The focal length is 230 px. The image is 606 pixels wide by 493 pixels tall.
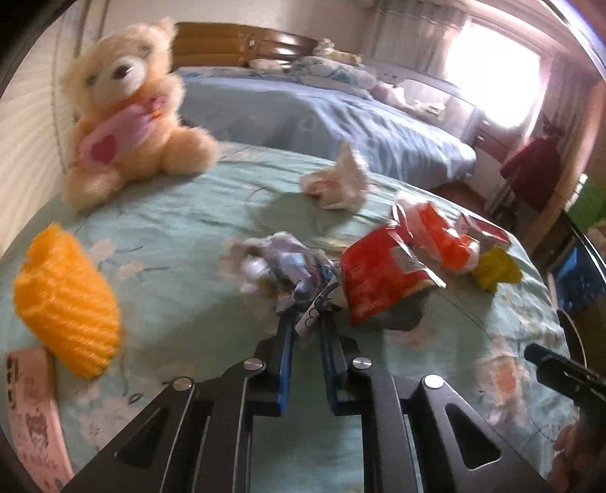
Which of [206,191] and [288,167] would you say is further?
[288,167]

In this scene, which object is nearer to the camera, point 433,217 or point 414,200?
point 433,217

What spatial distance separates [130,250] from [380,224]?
243 millimetres

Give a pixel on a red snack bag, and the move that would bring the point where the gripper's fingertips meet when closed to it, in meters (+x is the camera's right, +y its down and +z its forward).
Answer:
(379,280), offset (0.037, -0.025, -0.014)

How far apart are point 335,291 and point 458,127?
205.7 cm

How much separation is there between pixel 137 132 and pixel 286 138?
0.29 m

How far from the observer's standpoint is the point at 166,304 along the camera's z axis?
5.15 inches

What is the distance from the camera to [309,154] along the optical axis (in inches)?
14.83

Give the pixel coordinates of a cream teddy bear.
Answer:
(129, 114)

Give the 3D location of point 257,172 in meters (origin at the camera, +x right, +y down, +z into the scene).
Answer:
(-0.061, -0.107, 0.267)

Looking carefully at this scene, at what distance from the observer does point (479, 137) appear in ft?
5.73

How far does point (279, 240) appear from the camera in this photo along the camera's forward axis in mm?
140

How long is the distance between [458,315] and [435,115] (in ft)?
6.62

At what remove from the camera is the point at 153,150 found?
19.3 cm

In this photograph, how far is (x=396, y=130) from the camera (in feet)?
1.66

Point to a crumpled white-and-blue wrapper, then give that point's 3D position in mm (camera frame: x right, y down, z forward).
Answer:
(276, 261), at (-17, 1, 132)

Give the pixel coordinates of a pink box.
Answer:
[33, 409]

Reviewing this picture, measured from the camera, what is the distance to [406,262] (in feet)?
0.37

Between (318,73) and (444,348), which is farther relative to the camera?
(318,73)

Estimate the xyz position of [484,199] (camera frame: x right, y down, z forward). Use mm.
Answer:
(1968, -676, 1984)

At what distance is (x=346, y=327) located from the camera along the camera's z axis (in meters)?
0.15
